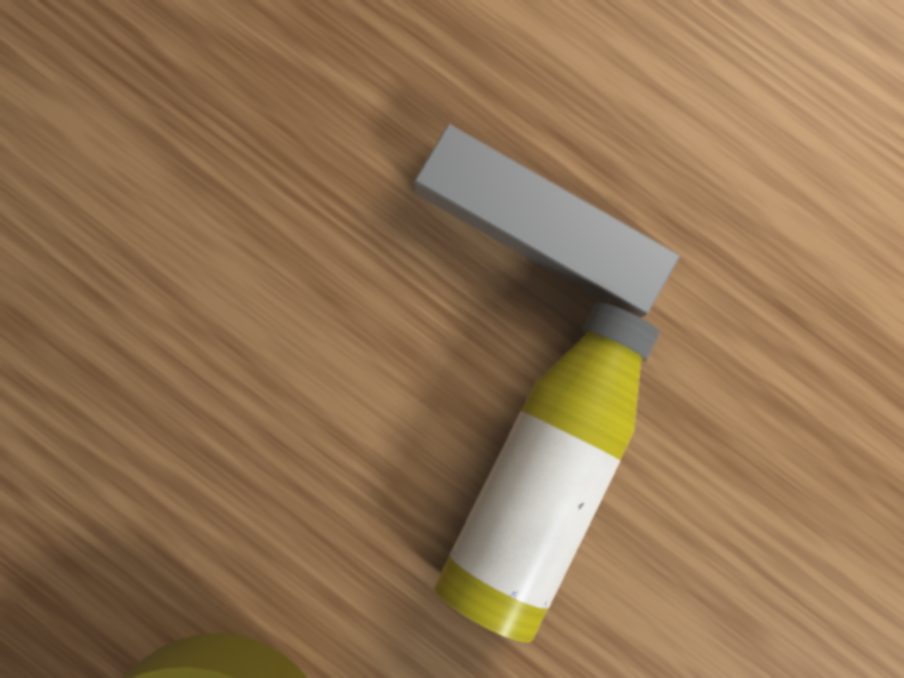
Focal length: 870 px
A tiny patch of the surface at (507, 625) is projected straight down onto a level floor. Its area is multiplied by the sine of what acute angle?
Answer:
70°
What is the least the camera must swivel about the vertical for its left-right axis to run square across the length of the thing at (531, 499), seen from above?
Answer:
26°
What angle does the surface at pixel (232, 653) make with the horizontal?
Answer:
90°
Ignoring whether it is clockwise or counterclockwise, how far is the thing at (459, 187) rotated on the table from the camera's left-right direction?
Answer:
30°
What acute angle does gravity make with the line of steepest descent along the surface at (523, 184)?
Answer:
90°
